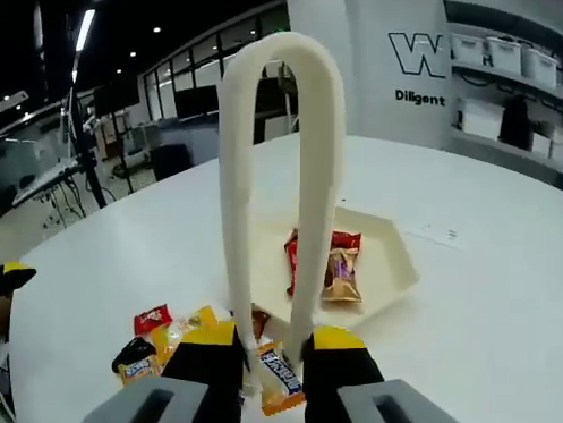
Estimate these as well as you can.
Q: Is the spot at x=390, y=307 or is the spot at x=203, y=180 the farther one from the camera?
A: The spot at x=203, y=180.
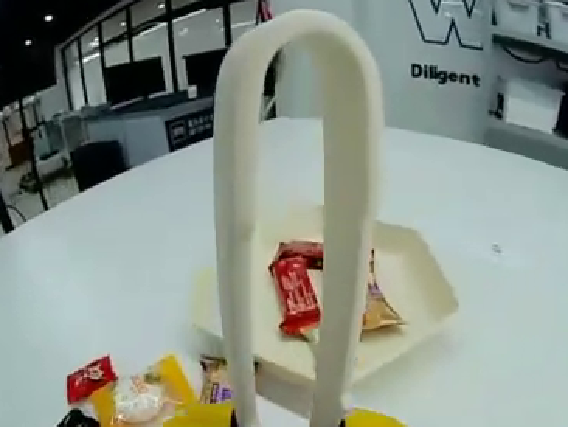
Q: Is the spot at x=424, y=183 or is the spot at x=439, y=404 the farther one from the camera?
A: The spot at x=424, y=183.
